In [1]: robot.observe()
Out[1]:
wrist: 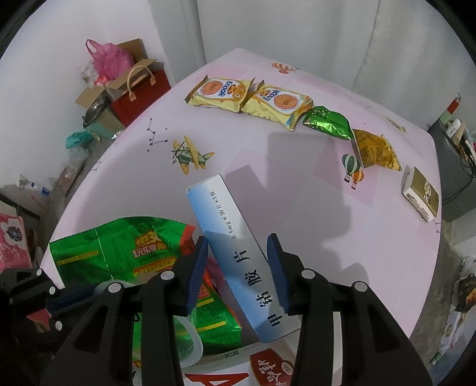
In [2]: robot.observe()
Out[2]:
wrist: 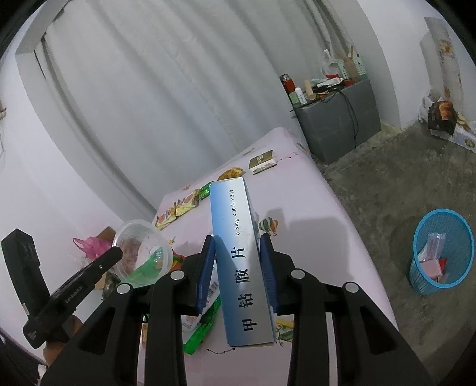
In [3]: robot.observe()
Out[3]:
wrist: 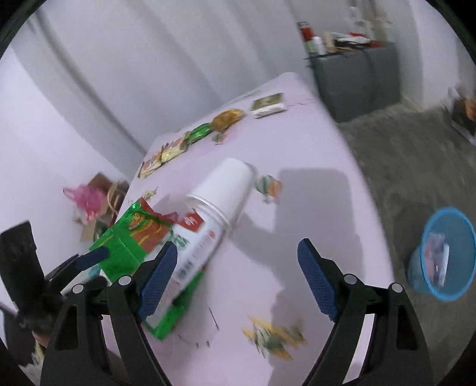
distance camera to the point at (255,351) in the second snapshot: 173 millimeters.
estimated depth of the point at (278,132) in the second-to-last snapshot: 658 millimeters.
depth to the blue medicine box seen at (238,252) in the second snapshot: 116 millimeters.
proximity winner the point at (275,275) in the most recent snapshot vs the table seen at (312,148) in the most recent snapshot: The point at (275,275) in the most recent snapshot.
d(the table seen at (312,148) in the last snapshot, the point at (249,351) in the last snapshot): 283 millimeters.
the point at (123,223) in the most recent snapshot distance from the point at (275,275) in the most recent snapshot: 292 millimeters.
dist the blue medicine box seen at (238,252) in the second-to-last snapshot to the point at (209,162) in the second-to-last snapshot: 1034 millimeters.
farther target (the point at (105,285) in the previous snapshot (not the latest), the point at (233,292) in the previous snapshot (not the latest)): The point at (105,285) in the previous snapshot (not the latest).
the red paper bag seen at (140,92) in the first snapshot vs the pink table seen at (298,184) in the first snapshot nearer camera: The pink table.
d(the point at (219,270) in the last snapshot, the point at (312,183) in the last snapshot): 164 millimeters.
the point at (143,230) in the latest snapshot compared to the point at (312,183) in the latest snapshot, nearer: The point at (312,183) in the latest snapshot.
